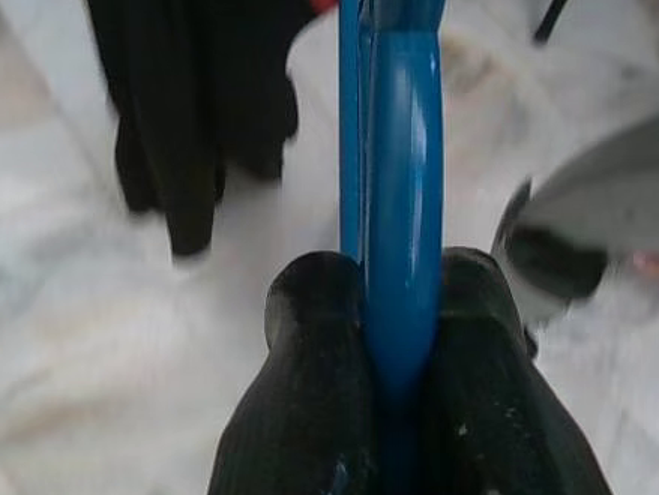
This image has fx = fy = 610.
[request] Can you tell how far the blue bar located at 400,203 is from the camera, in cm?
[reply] Maybe 7.2 cm.
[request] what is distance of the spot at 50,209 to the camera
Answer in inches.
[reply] The camera is 31.4 in from the spot at 50,209.
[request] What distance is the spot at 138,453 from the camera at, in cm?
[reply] Around 74.7 cm.
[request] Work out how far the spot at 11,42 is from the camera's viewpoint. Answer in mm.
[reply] About 855 mm.
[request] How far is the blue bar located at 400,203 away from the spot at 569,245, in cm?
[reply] Approximately 39.3 cm.
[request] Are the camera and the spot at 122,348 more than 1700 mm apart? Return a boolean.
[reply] False
